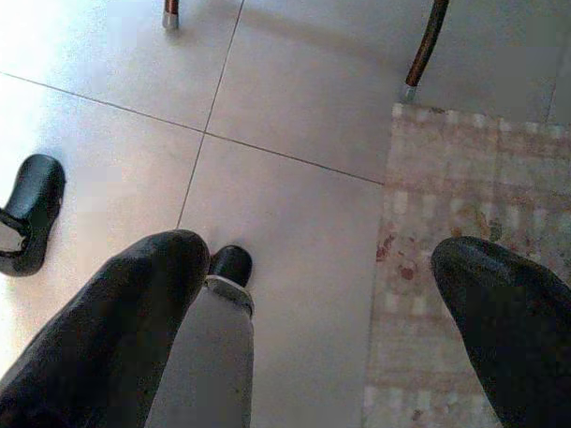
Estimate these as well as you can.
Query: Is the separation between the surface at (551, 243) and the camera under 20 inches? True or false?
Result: False.
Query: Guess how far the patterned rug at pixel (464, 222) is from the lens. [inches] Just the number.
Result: 26.4
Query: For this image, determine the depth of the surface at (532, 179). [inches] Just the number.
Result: 26.7
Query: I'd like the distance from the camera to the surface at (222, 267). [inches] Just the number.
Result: 24.0
